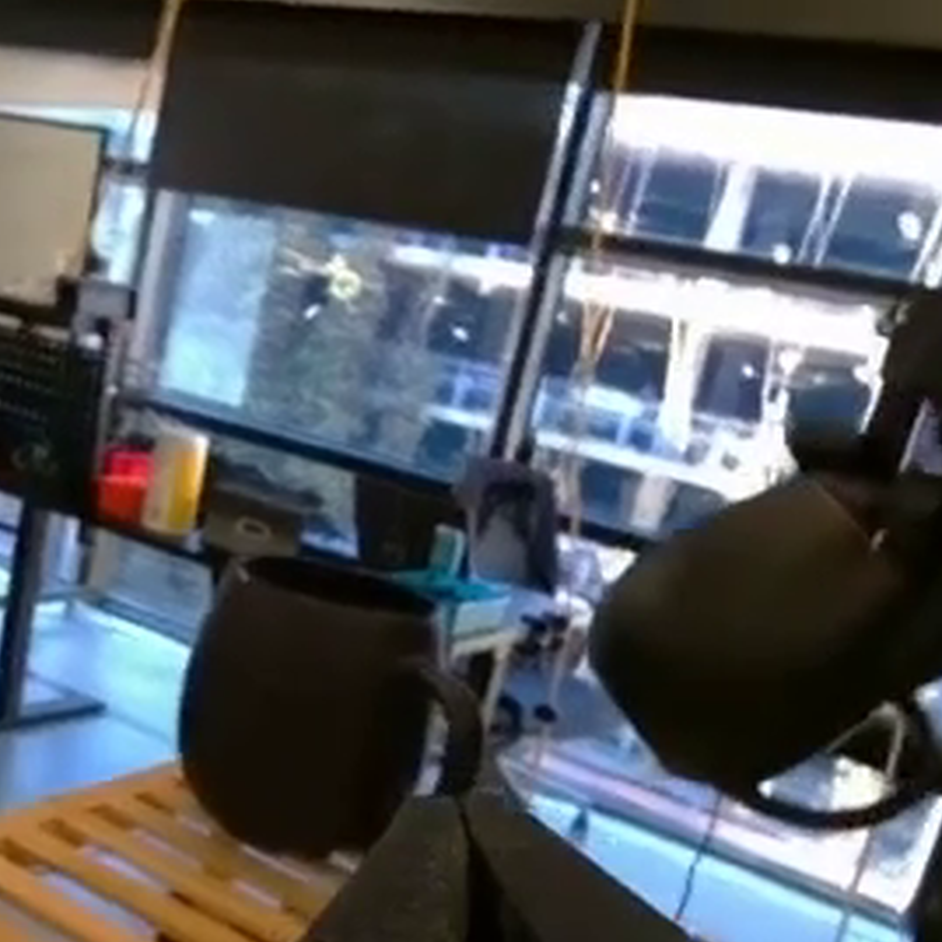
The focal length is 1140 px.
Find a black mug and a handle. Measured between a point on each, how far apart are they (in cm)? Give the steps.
Black mug: pixel (316, 684), depth ≈ 43.4 cm
Handle: pixel (456, 698), depth ≈ 42.4 cm
Gap in the image plane ≈ 5.3 cm
Depth gap = 43.4 - 42.4 = 1.0 cm
Total distance = √(gap in the image plane² + depth gap²) = √(5.3² + 1.0²) = 5.4 cm
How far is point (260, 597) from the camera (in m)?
0.446
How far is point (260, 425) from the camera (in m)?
3.923
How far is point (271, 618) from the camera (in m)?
0.441
